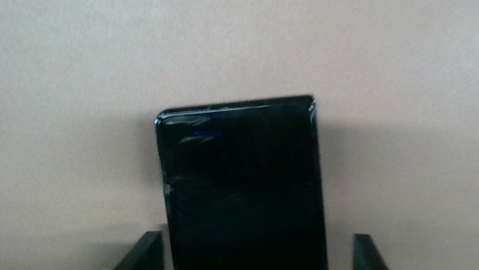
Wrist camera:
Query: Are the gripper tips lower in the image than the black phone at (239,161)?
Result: yes
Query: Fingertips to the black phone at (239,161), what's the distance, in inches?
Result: about 1.9 in
